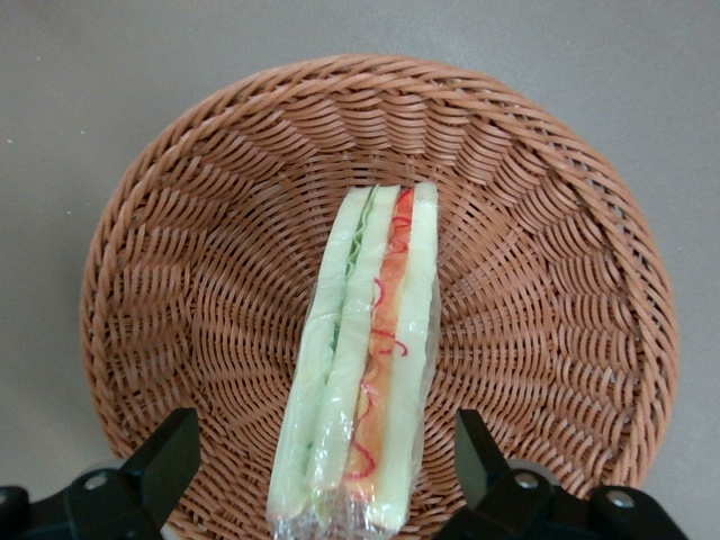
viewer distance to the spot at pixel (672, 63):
22.3 cm.
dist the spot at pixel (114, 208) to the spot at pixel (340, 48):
14.4 cm.
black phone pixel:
Black phone not visible.
